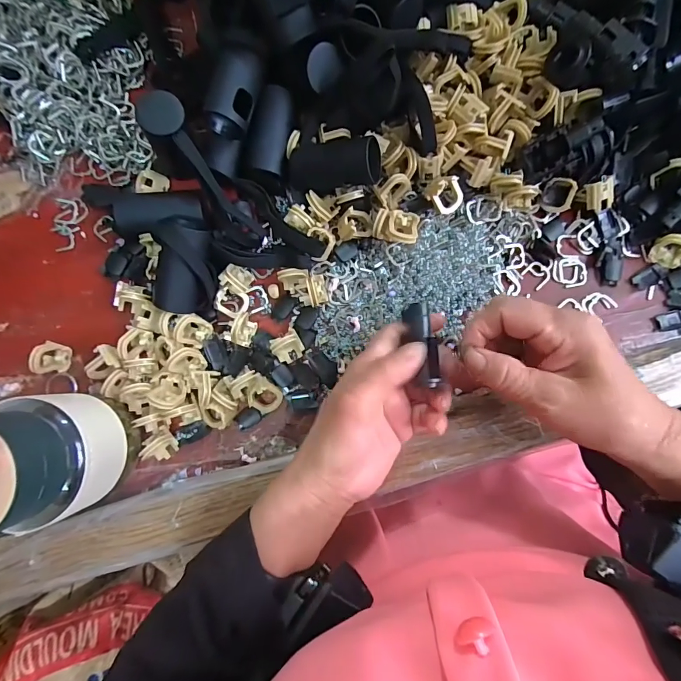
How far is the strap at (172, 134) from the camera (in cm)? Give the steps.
Edge pixels: (145, 91), (243, 239)
Physical size ~ 12.2 cm
Size in the image = sqrt((243 - 145)**2 + (239 - 91)**2) = 178 px
Focal length ~ 380 px
Distance = focal length * physical size / size in the image = 380 * 12.2 / 178 = 26.0 cm
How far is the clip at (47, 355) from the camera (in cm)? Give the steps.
Edge pixels: (28, 357), (72, 357)
Physical size ~ 3.3 cm
Size in the image = 72 - 28 = 44 px
Distance = focal length * physical size / size in the image = 380 * 3.3 / 44 = 28.5 cm
